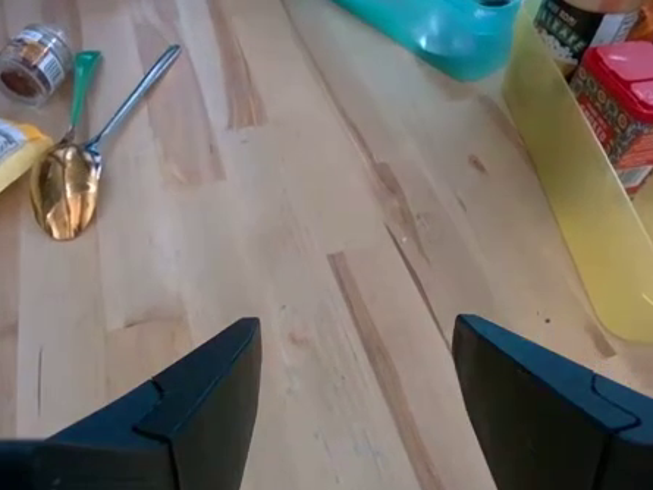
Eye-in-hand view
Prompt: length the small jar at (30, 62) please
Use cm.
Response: Around 6.5 centimetres, longest side.

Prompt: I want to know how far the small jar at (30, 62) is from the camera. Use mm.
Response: Approximately 342 millimetres.

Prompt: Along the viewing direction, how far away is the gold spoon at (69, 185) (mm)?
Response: It's about 304 millimetres away.

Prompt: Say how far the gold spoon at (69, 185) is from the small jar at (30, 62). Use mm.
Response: About 114 millimetres.

